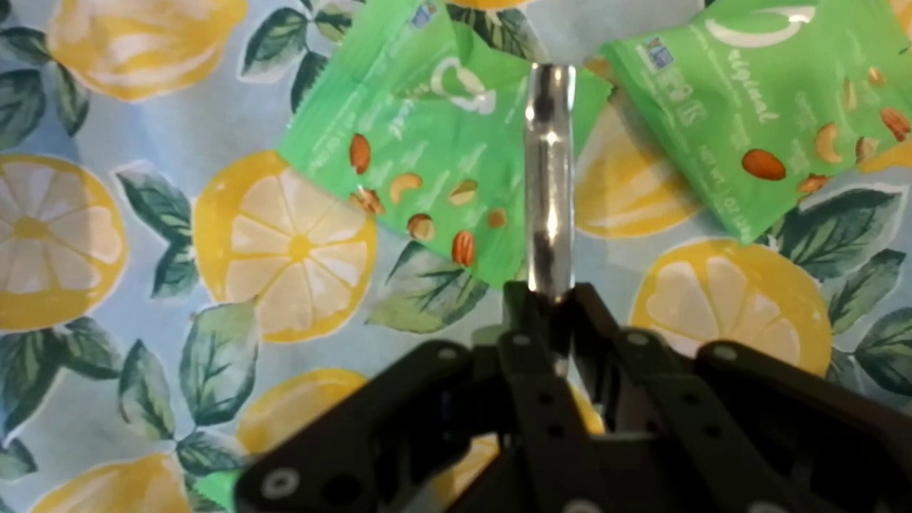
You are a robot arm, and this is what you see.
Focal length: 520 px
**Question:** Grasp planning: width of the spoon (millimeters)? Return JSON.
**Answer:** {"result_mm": 14}

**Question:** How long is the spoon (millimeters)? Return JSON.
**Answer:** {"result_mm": 73}

